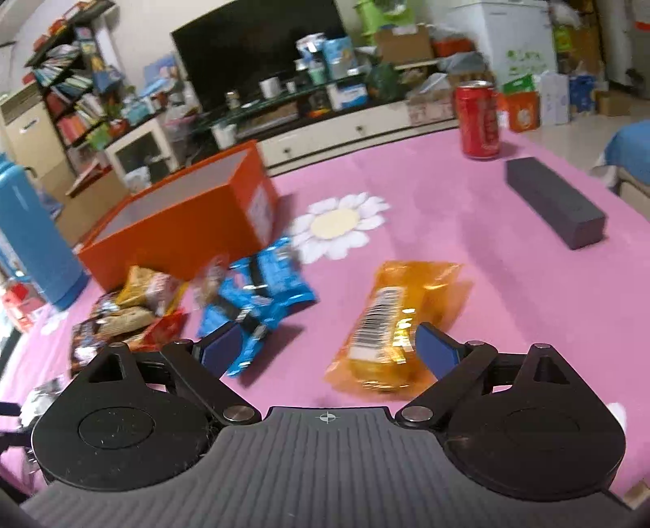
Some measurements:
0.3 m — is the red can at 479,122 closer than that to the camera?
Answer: No.
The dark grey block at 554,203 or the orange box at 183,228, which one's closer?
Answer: Looks like the dark grey block.
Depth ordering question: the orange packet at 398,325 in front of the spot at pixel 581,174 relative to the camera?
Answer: Yes.
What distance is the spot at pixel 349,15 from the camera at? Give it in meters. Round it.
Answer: Roughly 1.59 m from the viewpoint.
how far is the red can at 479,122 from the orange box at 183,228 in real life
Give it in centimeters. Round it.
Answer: ~42 cm
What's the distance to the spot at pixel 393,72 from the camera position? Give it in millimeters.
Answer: 1309 mm from the camera.
